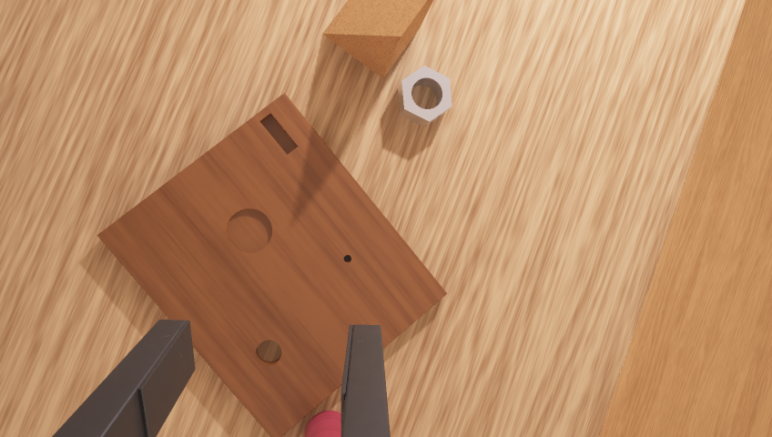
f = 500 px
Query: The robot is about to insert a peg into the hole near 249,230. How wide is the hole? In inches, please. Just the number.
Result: 1.3
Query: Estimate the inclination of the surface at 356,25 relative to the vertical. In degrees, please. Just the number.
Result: 34
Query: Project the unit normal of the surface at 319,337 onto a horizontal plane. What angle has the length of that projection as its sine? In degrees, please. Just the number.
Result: 0
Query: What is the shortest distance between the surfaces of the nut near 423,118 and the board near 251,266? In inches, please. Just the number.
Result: 2.5
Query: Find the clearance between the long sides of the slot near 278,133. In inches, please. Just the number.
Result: 0.4
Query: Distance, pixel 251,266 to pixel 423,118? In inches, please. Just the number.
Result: 6.9
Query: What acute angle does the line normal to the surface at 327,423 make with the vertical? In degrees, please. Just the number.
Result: 90
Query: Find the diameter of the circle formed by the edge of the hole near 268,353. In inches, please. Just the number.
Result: 0.8
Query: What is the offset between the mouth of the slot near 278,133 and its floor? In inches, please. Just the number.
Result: 0.3
